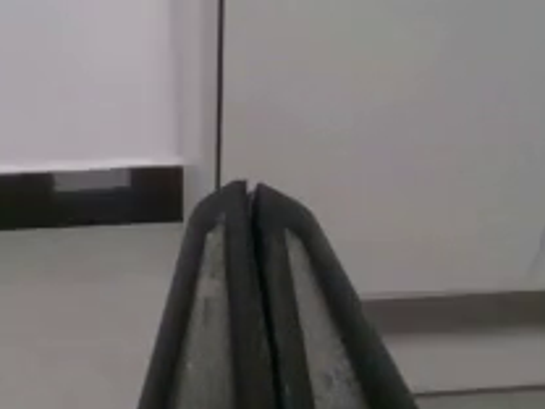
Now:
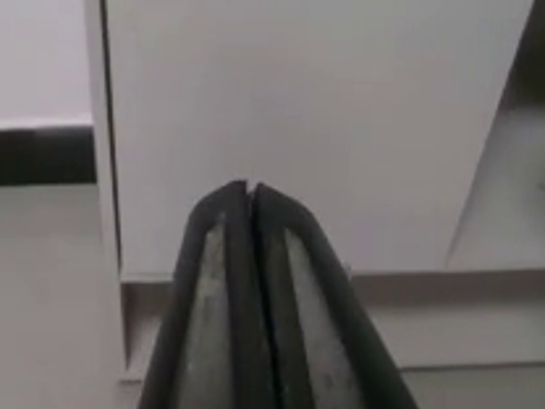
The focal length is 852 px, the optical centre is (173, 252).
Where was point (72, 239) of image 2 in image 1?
[147, 275]
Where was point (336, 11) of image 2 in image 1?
[434, 43]
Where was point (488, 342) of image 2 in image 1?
out of view
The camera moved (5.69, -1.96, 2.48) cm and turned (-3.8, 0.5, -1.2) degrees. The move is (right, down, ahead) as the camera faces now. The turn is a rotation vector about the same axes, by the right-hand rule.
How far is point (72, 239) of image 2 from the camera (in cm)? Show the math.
Match in image 1: (147, 275)
Lens distortion: small
With the camera's turn undone = (147, 275) rotated by (3.8, -0.5, 1.2) degrees = (140, 218)
Shift in x = 140 − 72 = 68 px
Pixels from centre = 140 − 173 = -33 px
Depth = (focal length × move right − pixels from centre × move ahead) / shift = (852 × 5.69 − (-33) × 2.48) / 68 = (4847.88 − (-81.84)) / 68 = 4929.72 / 68 = 72.5 cm
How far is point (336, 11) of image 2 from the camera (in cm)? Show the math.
Match in image 1: (434, 43)
Lens distortion: small
With the camera's turn undone = (434, 43) rotated by (3.8, -0.5, 1.2) degrees = (436, -12)
Shift in x = 436 − 336 = 100 px
Pixels from centre = 436 − 173 = 263 px
Depth = (focal length × move right − pixels from centre × move ahead) / shift = (852 × 5.69 − 263 × 2.48) / 100 = (4847.88 − 652.24) / 100 = 4195.64 / 100 = 42.0 cm
